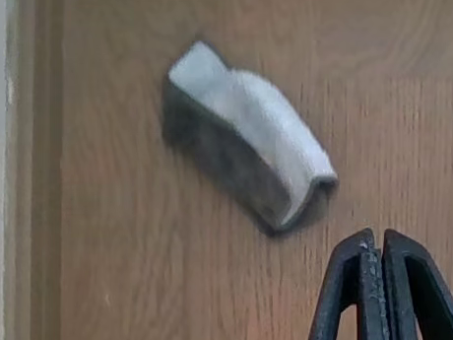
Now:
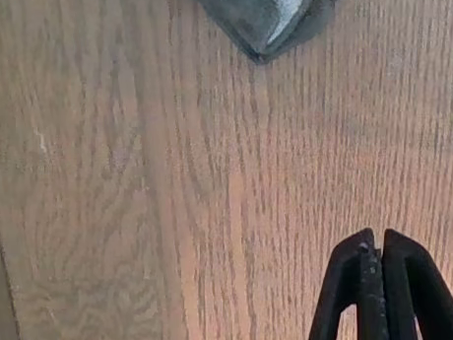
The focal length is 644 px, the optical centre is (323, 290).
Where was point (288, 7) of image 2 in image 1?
[297, 198]
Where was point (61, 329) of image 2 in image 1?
out of view
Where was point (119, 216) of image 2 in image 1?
out of view
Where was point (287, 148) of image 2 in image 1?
[292, 303]
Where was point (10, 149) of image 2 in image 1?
[82, 302]
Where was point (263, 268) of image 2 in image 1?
out of view
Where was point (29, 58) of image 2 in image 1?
[107, 237]
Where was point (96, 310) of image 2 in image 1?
out of view
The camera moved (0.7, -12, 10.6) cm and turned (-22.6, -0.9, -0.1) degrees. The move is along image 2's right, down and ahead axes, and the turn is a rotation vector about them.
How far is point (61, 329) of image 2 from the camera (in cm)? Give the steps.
Match in image 1: out of view, so can't triangulate
Depth: about 51.3 cm
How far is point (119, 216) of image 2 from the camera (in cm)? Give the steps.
Match in image 1: out of view, so can't triangulate
Depth: about 47.5 cm
